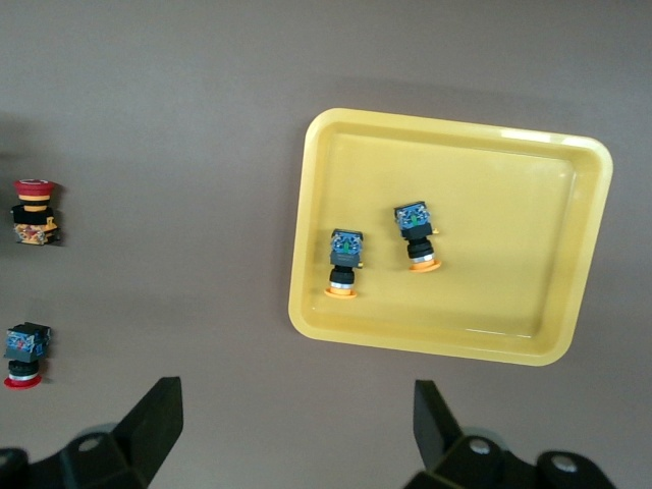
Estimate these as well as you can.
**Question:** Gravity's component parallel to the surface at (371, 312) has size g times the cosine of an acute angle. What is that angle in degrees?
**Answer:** 89 deg

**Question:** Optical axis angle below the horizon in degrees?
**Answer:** 79 deg

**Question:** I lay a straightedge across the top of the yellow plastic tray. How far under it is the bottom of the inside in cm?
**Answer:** 2.5 cm

